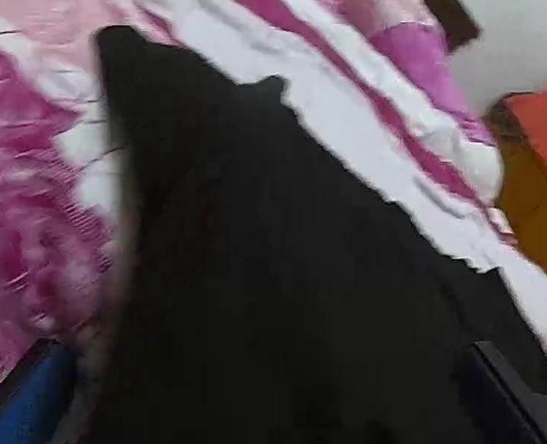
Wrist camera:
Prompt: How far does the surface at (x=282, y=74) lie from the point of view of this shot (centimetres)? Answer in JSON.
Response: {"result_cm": 36}

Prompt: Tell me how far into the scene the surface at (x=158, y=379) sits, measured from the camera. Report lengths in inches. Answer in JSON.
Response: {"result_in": 4}

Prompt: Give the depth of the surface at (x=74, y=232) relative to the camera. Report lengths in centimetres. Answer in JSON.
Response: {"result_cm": 11}

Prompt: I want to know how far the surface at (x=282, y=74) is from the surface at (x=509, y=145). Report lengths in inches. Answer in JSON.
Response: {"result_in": 91}

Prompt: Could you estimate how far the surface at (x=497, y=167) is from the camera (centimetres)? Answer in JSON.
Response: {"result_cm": 108}

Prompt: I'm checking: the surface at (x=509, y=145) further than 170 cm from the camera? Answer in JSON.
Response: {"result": true}

